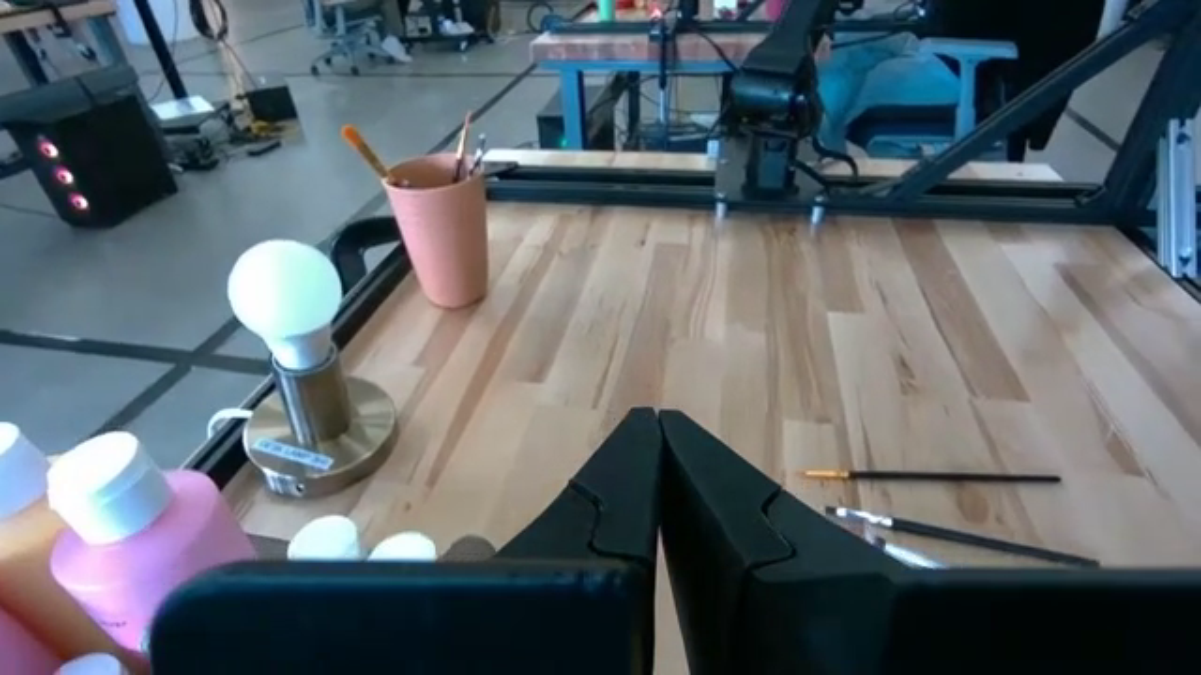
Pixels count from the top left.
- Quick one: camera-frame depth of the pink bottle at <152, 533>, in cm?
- 19.7 cm
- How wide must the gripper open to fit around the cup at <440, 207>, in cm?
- 7.4 cm
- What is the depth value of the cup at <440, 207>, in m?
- 0.495 m
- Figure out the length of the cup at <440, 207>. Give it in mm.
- 136 mm
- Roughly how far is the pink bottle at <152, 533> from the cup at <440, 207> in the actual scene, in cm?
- 34.4 cm
